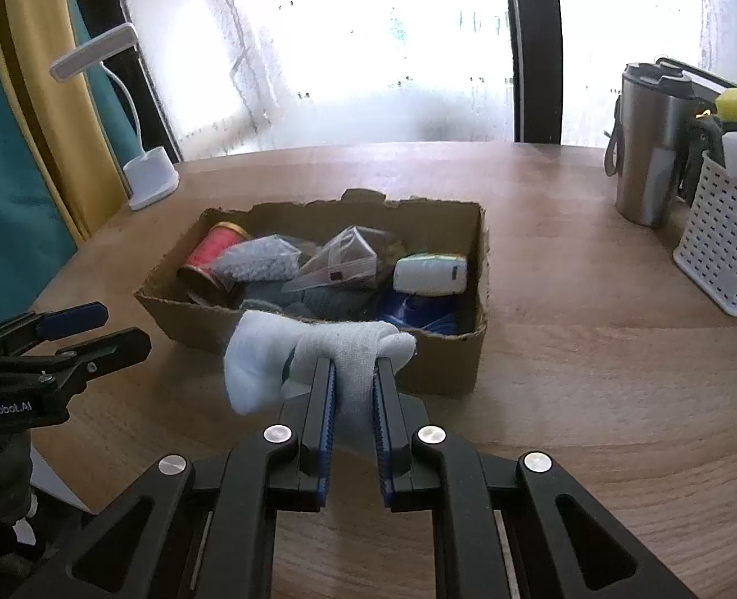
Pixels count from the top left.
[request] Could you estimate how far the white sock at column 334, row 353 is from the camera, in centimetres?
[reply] 12.3cm from the camera.
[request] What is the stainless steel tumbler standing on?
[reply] The stainless steel tumbler is standing on the wooden table.
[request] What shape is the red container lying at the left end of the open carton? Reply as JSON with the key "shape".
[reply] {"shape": "cylinder"}
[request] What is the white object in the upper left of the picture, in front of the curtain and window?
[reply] A desk lamp
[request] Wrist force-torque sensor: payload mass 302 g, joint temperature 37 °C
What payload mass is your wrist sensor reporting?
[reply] My wrist sensor is reporting a payload mass of 302 g.
